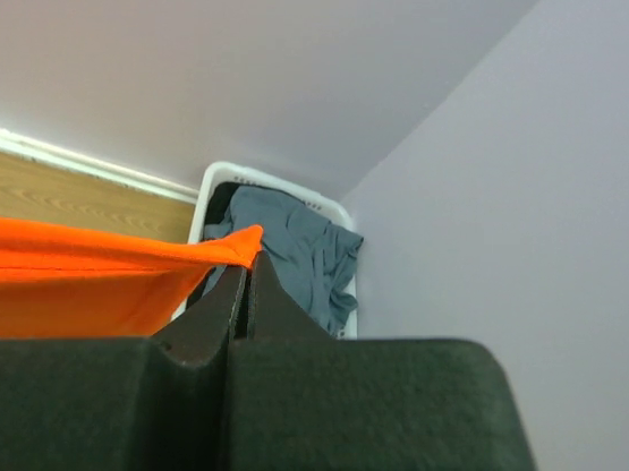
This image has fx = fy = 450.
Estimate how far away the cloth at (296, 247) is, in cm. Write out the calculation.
True span ~ 22.2 cm
Opposite edges: (231, 198), (346, 285)
Span in the image = sqrt((346 - 231)**2 + (285 - 198)**2) = 144 px
Depth = focal length * true span / span in the image = 450 * 22.2 / 144 = 69.4 cm
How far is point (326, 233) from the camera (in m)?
0.730
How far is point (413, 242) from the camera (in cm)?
60.2
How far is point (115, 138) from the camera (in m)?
0.703
